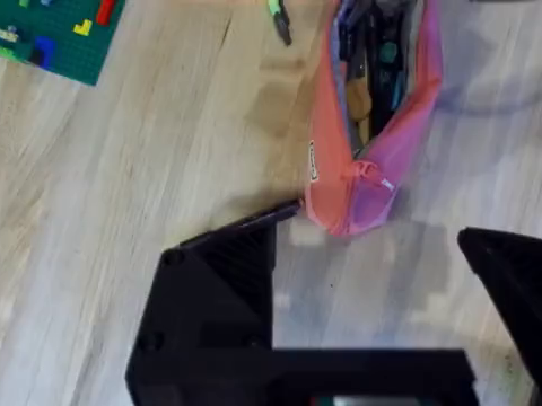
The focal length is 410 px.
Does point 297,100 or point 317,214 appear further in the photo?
point 297,100

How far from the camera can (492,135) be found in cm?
39.7

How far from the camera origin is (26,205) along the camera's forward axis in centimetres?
44.4

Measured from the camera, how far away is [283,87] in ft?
1.39

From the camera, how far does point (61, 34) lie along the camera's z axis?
449 millimetres

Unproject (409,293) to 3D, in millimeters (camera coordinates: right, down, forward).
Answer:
(133, 87, 393)

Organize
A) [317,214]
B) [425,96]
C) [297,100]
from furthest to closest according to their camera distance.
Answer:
[297,100] → [317,214] → [425,96]

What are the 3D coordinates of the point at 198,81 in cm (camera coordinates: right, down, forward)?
(-7.6, -12.7, 43.3)

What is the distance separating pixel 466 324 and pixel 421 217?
0.11 metres

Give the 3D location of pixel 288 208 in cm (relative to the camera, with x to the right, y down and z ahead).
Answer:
(1.7, 0.5, 40.4)

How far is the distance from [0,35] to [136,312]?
32.7 centimetres

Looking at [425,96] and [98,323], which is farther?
[98,323]

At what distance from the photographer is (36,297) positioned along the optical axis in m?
0.43

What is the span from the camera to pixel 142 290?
1.386ft

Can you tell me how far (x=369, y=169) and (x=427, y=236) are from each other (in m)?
0.12

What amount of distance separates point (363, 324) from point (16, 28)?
1.555 feet

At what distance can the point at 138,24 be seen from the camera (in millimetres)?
445

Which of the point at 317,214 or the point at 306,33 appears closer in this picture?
the point at 317,214

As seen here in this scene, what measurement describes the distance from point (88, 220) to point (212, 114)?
17.2 cm

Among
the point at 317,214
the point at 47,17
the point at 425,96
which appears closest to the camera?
the point at 425,96

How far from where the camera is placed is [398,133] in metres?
0.33

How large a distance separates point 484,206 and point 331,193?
0.536 ft

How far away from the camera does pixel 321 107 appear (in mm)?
329
